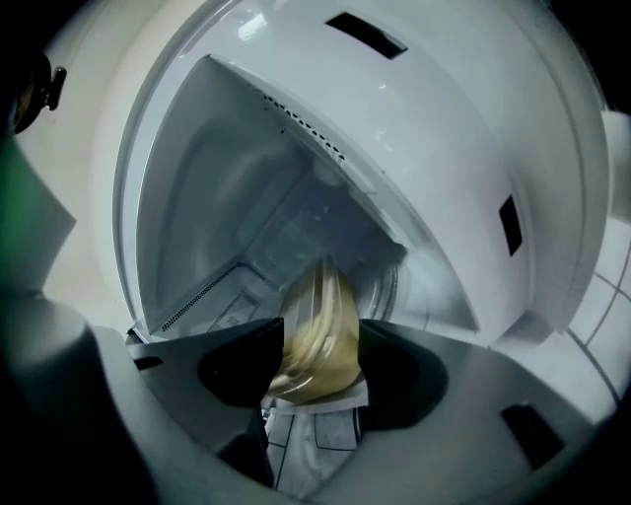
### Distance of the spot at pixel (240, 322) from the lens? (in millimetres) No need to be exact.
Roughly 270 millimeters.

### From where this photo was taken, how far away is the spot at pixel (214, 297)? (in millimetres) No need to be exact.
251 millimeters from the camera.

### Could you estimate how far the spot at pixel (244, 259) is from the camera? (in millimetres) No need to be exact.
Around 353 millimeters.

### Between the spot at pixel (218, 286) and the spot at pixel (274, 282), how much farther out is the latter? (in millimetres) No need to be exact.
Around 103 millimeters, I think.

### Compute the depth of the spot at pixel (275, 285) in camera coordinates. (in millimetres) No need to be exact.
That's 373 millimeters.

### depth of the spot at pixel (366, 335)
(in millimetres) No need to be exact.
Depth: 81 millimeters.

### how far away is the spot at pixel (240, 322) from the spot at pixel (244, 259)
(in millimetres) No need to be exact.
Just about 152 millimeters.

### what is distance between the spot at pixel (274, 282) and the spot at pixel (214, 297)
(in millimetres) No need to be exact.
Looks like 151 millimeters.

